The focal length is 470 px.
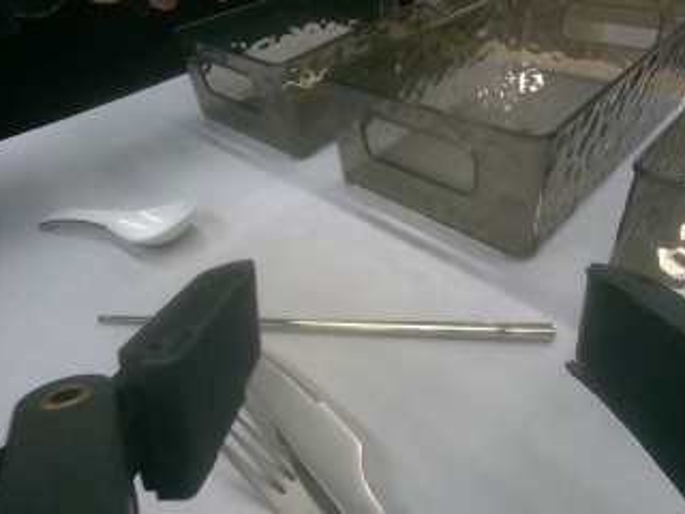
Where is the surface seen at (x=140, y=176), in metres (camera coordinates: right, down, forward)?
(-0.161, -0.065, 0.385)

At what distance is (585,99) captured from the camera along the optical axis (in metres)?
0.382

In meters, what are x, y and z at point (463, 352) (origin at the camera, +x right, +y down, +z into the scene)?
(0.057, 0.045, 0.216)

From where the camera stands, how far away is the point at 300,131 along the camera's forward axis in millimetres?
358

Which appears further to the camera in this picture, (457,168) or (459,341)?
(457,168)

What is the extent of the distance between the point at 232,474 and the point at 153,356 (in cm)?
14.5

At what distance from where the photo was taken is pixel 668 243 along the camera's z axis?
7.09 inches

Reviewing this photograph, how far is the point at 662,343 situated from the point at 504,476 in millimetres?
122

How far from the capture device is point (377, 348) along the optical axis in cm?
22.6

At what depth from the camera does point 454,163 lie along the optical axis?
267 mm

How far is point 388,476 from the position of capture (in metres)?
0.179

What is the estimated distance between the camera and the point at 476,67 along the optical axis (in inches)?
15.75

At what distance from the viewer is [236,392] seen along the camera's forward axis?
87 mm

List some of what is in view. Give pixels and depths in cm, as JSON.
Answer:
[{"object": "white ceramic soup spoon", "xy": [129, 221], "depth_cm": 31.9}, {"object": "fork", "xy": [257, 450], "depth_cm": 19.5}, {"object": "white table", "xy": [18, 281], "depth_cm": 30.4}, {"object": "table knife", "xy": [337, 455], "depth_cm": 17.5}]

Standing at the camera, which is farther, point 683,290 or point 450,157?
point 450,157

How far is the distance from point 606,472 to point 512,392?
1.77 inches

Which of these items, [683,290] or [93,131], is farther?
[93,131]

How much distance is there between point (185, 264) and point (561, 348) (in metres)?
0.219
